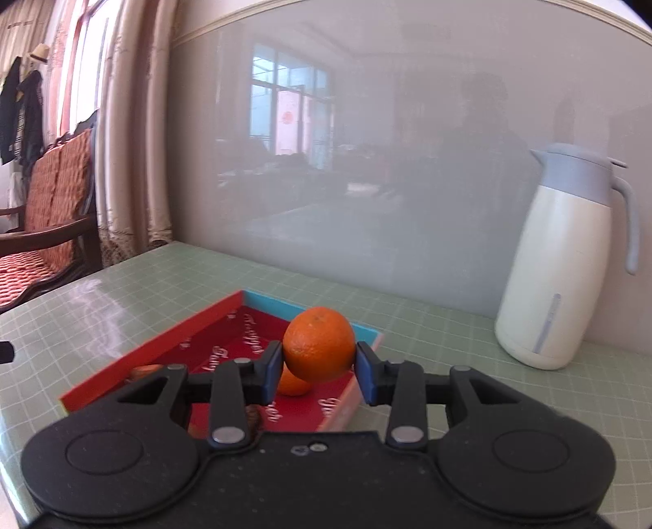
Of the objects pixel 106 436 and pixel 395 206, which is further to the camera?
pixel 395 206

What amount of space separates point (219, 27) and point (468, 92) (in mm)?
541

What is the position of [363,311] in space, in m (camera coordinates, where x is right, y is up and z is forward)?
(0.060, -0.047, 0.409)

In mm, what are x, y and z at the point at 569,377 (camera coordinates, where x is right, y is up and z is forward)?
(306, -123, 261)

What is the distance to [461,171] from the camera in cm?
37.8

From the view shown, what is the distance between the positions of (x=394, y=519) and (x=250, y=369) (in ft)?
0.23

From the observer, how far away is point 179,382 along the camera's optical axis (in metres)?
0.08

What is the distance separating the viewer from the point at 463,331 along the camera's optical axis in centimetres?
36.9

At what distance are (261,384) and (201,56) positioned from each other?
2.415 ft

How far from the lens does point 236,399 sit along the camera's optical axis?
0.232 feet

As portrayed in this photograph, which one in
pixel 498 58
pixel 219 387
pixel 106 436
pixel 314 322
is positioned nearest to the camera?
pixel 106 436

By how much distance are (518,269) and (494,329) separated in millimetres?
108

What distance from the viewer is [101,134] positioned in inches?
20.83

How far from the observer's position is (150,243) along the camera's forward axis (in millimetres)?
661

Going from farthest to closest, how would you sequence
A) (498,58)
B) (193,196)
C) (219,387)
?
(193,196) → (498,58) → (219,387)

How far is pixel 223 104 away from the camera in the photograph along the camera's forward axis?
0.54m

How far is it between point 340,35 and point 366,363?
51.4 cm

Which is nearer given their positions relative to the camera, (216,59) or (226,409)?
(226,409)

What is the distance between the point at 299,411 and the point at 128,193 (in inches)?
25.44

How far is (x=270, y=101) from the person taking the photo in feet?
1.59

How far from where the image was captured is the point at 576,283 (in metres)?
0.24

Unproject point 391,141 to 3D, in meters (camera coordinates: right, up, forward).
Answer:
(0.108, 0.202, 0.414)
